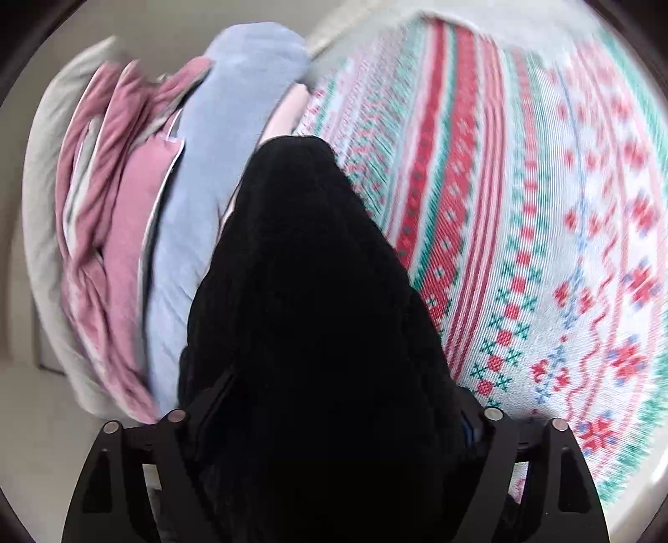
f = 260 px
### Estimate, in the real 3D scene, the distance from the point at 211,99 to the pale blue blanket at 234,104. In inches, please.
About 1.3 in apart.

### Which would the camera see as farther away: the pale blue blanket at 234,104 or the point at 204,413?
Farther: the pale blue blanket at 234,104

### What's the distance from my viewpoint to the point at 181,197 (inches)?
11.2 in from the camera.

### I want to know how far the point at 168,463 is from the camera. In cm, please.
4.6 cm.

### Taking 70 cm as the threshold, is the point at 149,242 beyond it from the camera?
no

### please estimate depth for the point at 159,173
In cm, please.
It's 25.2 cm away.

